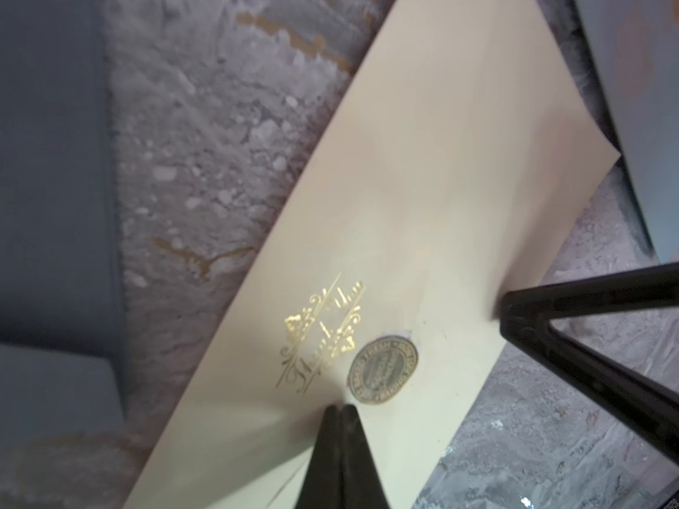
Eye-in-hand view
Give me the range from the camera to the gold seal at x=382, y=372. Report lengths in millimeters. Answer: Depth: 102mm.
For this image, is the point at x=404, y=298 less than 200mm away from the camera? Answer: Yes
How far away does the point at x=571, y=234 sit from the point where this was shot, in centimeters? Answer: Approximately 12.7cm.
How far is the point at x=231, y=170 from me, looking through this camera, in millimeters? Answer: The camera is 67mm from the point at x=231, y=170.
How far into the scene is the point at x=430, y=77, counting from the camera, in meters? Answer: 0.079m from the camera.
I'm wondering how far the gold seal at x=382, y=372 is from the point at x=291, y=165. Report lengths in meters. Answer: 0.070m or so.
